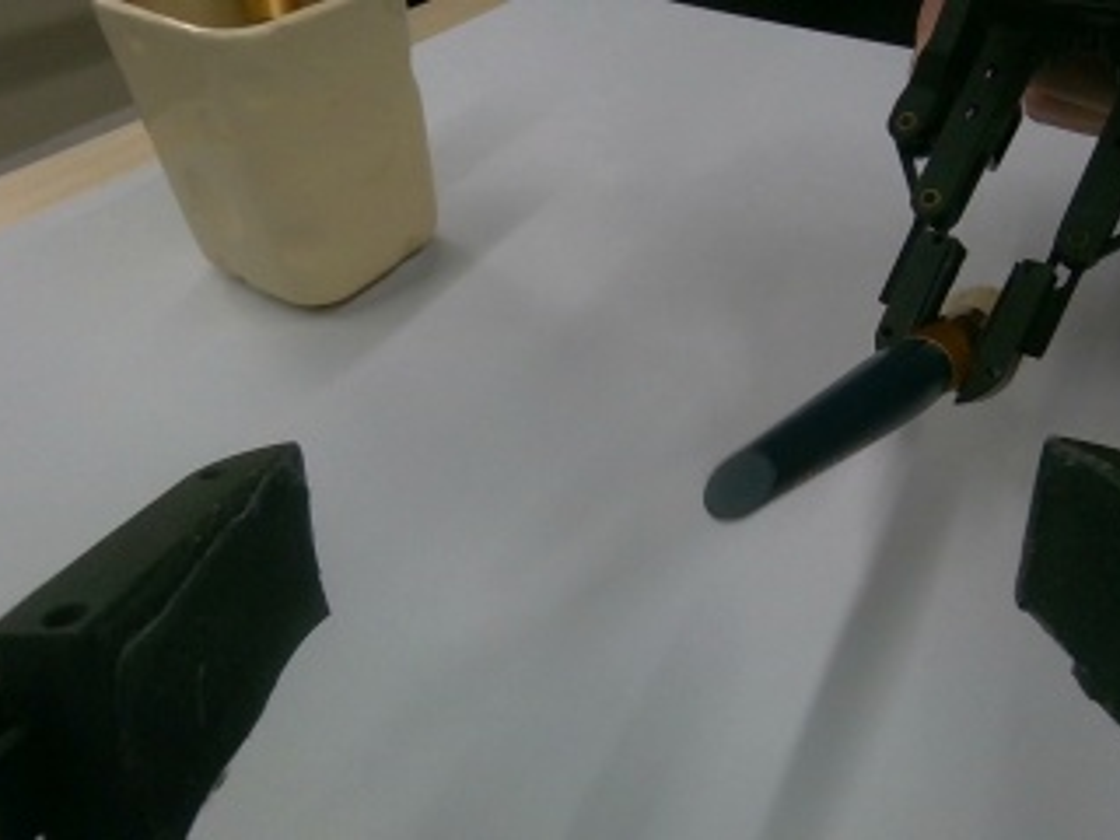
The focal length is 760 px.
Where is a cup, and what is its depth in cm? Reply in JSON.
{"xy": [267, 78], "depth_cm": 23.6}
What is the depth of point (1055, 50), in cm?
19.3
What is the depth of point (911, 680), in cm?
20.0
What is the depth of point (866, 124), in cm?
42.7
